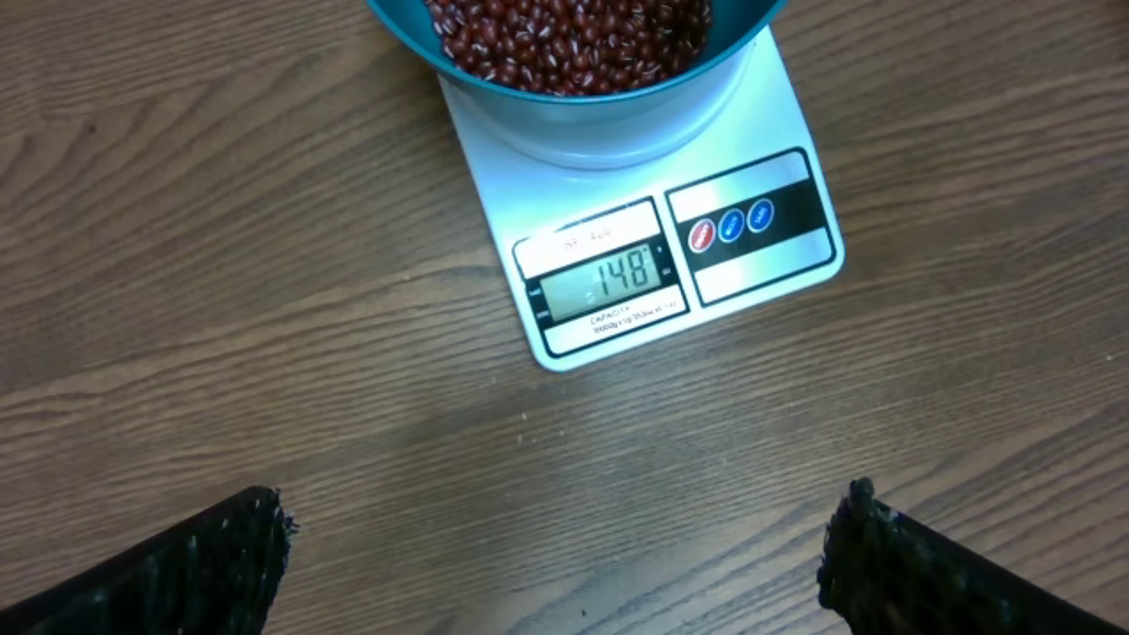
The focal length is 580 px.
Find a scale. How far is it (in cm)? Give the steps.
Position in the image: (764, 133)
Endpoints: (491, 229), (805, 124)
Size in the image = √((805 − 491)² + (229 − 124)²) = 331 px
Real size ≈ 15.1 cm
Depth = focal length × real size / size in the image = 580 × 15.1 / 331 = 26.5 cm
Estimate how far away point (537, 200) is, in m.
0.258
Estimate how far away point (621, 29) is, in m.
0.232
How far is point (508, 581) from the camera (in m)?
0.270
